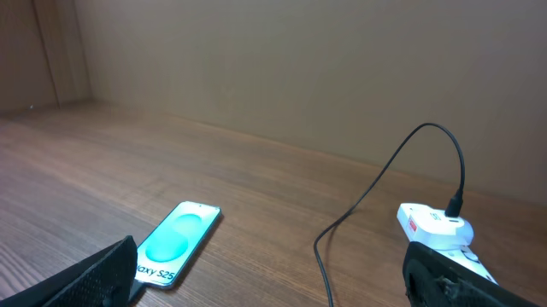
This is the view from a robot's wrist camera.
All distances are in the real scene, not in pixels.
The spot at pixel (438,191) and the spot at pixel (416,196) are 5.7 centimetres apart.
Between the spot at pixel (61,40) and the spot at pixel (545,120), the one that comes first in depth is the spot at pixel (545,120).
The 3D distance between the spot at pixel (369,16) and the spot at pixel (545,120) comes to 34.4 centimetres.
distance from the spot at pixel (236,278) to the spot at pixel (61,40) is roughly 96.3 centimetres
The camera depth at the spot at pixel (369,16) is 51.7 centimetres.
